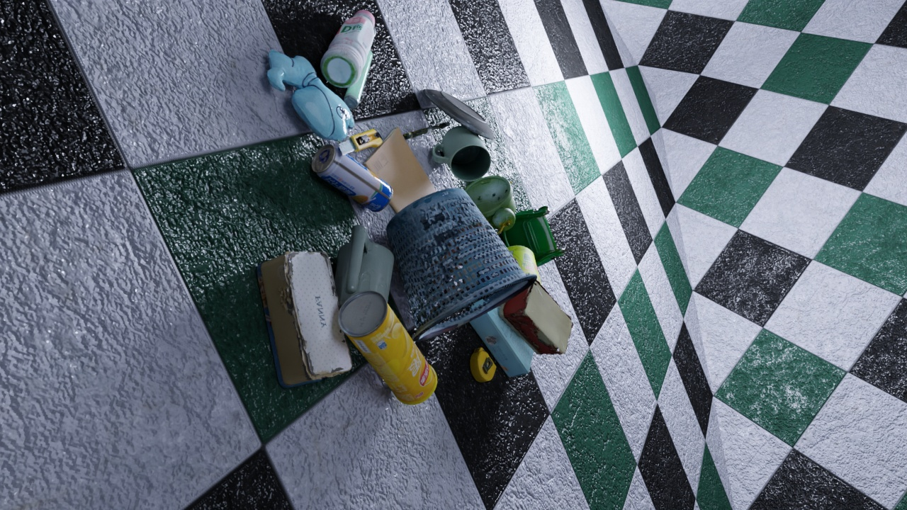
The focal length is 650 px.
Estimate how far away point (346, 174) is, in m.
0.998
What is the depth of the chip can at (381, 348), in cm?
91.4
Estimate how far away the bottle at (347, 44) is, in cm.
112.9
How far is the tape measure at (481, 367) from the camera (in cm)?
121.4
